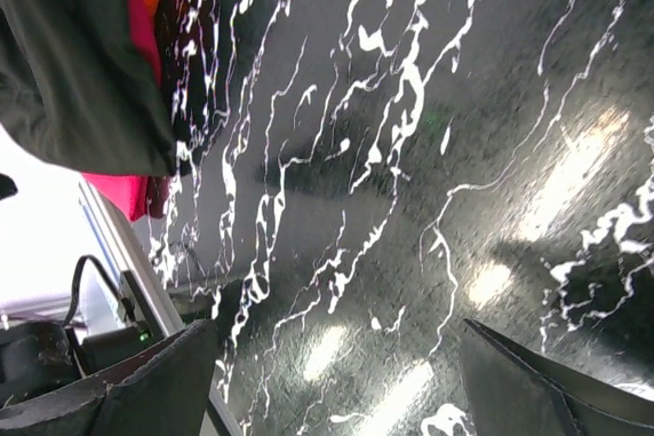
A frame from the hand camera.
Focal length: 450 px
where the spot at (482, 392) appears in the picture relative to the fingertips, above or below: below
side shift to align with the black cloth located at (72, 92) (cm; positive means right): -21
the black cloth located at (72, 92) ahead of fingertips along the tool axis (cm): 25
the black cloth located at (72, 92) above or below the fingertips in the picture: above
